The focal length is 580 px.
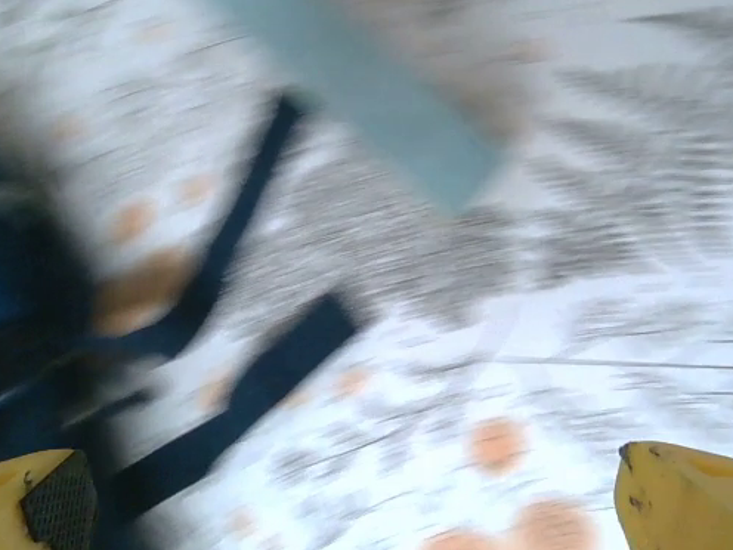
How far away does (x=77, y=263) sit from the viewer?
1.063 ft

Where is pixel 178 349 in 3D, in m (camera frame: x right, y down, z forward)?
(-0.097, 0.038, 0.296)

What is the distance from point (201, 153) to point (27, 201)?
0.113 meters

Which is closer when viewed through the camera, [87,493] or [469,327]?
[87,493]

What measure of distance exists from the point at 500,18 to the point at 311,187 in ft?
0.364

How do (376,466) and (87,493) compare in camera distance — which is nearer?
(87,493)

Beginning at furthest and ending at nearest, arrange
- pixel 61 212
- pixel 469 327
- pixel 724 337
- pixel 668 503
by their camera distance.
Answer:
pixel 61 212, pixel 469 327, pixel 724 337, pixel 668 503

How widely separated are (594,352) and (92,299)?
26.0cm

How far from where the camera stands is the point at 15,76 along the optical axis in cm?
35.6

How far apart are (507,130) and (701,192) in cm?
7.5

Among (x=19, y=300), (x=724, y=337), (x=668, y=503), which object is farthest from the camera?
(x=19, y=300)

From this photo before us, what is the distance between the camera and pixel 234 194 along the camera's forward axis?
0.944ft

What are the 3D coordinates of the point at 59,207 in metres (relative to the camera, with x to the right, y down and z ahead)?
(-0.182, -0.040, 0.333)

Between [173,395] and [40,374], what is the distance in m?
0.064

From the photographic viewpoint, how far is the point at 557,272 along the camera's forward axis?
0.229 m

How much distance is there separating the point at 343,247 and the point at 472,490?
0.116 meters

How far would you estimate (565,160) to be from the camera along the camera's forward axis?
230mm

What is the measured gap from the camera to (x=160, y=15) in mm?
313

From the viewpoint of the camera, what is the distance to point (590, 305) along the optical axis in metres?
0.224

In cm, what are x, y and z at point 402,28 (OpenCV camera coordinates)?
(1.6, -11.2, 25.8)

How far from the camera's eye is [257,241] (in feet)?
0.922

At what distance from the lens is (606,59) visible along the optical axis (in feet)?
0.741

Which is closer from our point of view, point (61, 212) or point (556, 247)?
point (556, 247)
